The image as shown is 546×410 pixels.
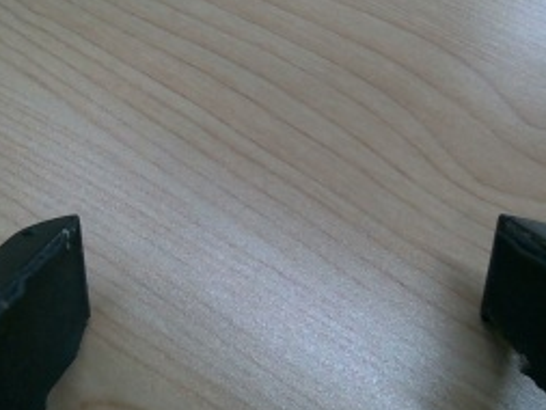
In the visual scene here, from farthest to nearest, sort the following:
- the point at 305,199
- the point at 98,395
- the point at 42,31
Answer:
the point at 42,31
the point at 305,199
the point at 98,395

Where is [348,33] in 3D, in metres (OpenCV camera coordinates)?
(0.022, -0.051, 0.143)

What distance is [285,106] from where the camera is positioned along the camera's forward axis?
0.13m

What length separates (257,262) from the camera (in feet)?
0.35

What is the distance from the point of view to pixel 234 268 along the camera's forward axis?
0.10 m

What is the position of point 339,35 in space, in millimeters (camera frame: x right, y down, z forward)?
(20, -50, 142)

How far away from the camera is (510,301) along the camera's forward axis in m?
0.08

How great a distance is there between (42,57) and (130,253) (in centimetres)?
7.0

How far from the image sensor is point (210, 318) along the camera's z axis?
0.10 m

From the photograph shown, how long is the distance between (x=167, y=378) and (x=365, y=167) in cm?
6.9

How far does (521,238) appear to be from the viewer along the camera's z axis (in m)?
0.08

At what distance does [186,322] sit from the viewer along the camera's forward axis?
9.9cm

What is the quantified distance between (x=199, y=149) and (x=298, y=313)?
49mm

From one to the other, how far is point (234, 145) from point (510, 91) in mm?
79

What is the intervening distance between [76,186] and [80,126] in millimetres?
19

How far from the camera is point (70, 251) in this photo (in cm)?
7.7

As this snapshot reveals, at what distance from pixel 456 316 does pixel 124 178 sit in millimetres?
83

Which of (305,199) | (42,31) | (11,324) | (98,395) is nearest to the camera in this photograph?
(11,324)

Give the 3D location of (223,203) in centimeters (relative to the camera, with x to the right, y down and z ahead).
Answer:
(-1.2, 0.0, 11.3)

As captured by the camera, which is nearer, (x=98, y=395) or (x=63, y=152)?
(x=98, y=395)

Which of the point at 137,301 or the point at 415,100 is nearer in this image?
the point at 137,301

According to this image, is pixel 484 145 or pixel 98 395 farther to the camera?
pixel 484 145

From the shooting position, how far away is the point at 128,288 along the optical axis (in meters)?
0.10
